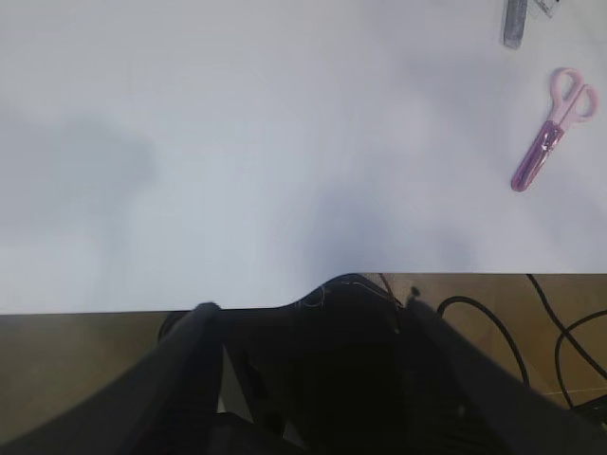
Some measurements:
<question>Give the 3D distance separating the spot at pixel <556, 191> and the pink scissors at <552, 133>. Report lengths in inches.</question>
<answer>2.0 inches.</answer>
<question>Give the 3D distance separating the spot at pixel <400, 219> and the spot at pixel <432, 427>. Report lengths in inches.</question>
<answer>11.0 inches.</answer>
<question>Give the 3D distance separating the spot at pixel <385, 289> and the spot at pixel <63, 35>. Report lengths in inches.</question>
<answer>39.4 inches.</answer>
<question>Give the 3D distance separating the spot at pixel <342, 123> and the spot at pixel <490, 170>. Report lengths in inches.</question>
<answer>5.4 inches.</answer>
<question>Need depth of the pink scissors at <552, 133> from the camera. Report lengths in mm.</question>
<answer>408 millimeters.</answer>
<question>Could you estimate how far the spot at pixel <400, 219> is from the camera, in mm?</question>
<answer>370 millimeters.</answer>
